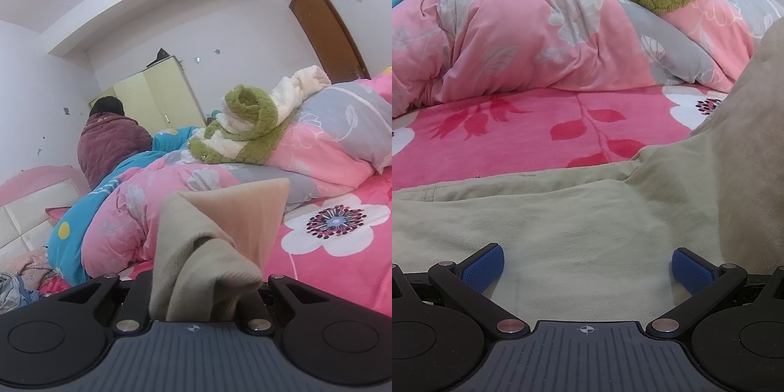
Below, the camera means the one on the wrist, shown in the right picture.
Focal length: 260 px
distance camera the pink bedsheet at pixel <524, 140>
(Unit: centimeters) 28.9cm.
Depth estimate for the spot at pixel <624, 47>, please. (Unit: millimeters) 367mm.
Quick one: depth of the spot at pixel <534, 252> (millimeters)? 143mm.
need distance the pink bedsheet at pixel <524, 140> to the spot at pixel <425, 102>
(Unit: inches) 8.8in.
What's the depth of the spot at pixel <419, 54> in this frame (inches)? 11.0in.
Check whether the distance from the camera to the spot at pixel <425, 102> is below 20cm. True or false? False.
